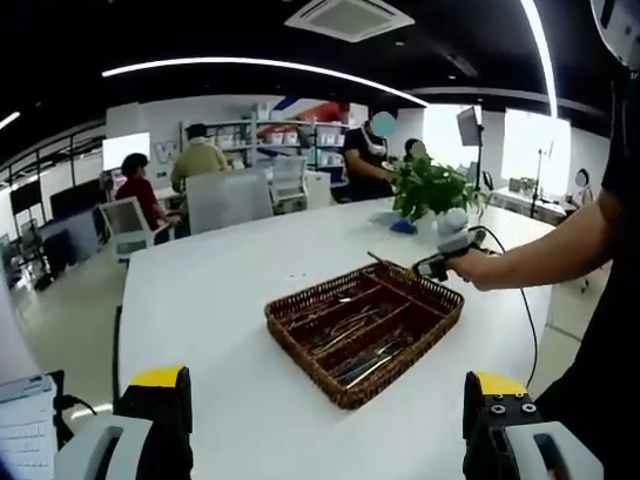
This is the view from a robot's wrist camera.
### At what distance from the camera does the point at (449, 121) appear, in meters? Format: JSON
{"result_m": 4.334}

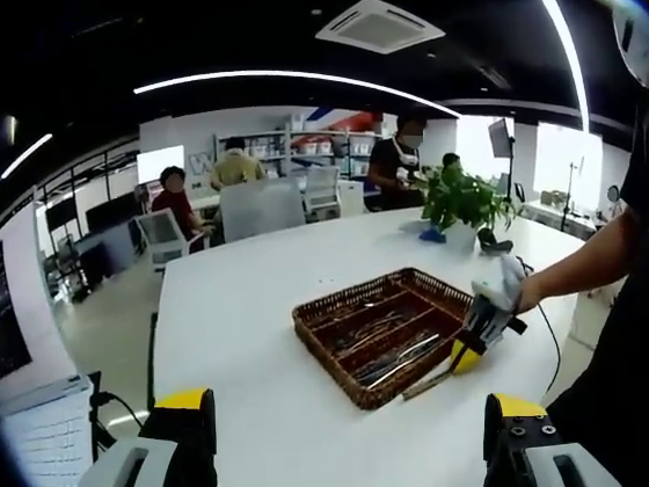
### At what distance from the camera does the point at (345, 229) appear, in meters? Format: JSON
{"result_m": 1.070}

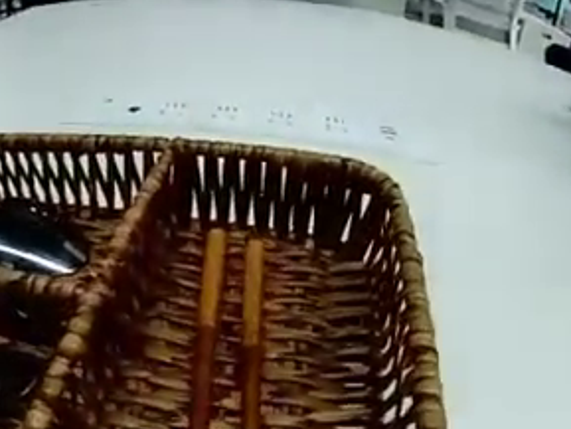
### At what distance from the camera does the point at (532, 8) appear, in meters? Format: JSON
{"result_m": 2.950}

